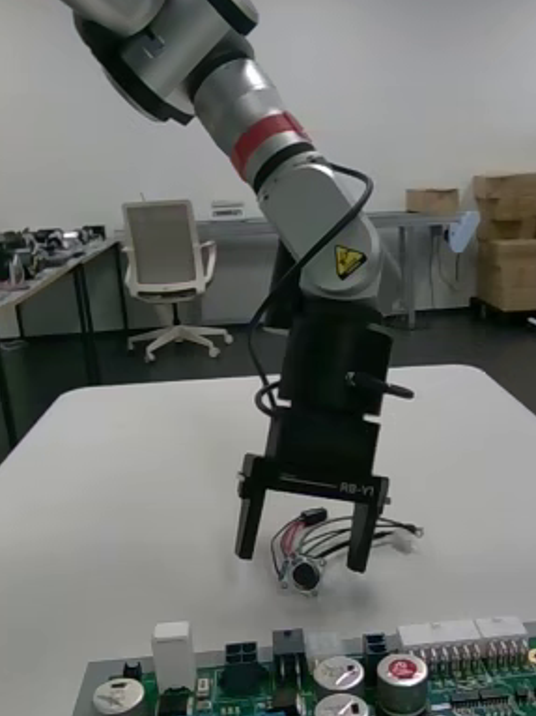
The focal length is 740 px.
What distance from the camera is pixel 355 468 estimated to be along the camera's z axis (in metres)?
0.580

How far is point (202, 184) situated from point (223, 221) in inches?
10.32

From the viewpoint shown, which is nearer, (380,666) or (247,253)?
(380,666)

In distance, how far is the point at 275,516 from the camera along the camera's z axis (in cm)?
74.1

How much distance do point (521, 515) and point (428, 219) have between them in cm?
430.4

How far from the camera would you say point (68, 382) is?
13.435 feet

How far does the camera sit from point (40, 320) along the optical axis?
4.961m

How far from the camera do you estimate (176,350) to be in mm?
4684

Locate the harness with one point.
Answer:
(316, 554)

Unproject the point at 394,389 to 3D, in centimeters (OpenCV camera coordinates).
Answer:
(10.6, 2.7, 60.7)

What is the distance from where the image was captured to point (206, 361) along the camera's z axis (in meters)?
4.388

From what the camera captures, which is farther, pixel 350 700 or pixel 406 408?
pixel 406 408

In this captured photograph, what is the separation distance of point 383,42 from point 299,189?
14.981 feet

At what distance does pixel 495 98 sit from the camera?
4816 mm

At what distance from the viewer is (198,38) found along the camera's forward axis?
25.69 inches

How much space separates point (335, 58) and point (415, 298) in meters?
1.645

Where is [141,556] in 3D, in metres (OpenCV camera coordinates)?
(-0.118, 0.184, 0.677)
